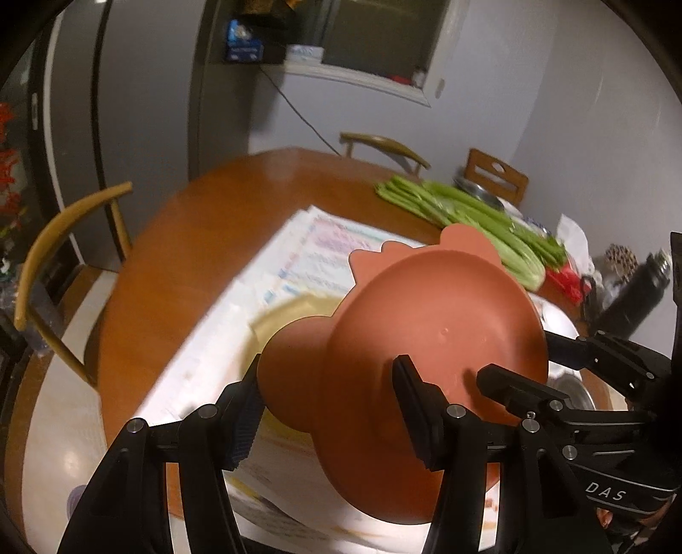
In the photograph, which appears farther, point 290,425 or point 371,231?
point 371,231

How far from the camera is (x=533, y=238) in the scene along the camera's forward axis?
1.494ft

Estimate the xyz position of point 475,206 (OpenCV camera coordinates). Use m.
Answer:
(0.332, -0.202, 0.541)

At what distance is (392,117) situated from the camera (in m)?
1.149

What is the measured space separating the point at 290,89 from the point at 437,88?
0.765 m

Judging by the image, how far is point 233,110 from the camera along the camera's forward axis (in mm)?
895

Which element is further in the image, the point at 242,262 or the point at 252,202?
the point at 252,202

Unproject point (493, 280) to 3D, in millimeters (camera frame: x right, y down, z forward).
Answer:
(97, -7, 142)

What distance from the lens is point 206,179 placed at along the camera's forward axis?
0.448m

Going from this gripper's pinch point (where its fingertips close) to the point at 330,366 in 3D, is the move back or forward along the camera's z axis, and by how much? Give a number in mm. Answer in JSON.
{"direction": "back", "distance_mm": 27}

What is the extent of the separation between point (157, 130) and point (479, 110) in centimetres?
153.6

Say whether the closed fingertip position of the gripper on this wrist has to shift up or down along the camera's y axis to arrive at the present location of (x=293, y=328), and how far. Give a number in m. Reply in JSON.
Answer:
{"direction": "up", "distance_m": 0.020}

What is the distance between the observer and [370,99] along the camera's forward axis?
108.4cm

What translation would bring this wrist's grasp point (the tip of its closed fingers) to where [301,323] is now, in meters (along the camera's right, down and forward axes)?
(-0.014, -0.022, -0.025)

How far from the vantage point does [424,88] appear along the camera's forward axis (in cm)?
100.7

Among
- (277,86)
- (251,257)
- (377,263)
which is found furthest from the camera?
(277,86)

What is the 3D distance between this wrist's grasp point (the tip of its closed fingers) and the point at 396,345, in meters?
0.032

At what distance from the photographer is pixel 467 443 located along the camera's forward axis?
6.1cm

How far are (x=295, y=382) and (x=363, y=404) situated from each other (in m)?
0.037

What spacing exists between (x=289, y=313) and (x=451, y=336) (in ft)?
0.512

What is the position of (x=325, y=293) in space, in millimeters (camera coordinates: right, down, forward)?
(-13, 2, 304)

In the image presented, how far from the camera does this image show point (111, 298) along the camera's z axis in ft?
0.723

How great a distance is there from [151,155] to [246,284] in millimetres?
808

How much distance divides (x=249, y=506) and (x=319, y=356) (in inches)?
5.85

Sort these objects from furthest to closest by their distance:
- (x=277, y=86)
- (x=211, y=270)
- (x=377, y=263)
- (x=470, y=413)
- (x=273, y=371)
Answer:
1. (x=277, y=86)
2. (x=211, y=270)
3. (x=377, y=263)
4. (x=273, y=371)
5. (x=470, y=413)

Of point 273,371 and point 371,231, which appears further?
point 371,231

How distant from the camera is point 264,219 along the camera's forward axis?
385 mm
